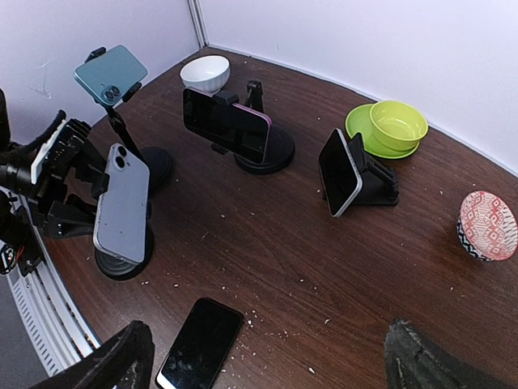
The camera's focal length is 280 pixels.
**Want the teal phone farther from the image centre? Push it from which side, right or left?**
right

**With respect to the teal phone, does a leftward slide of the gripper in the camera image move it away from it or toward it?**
toward it

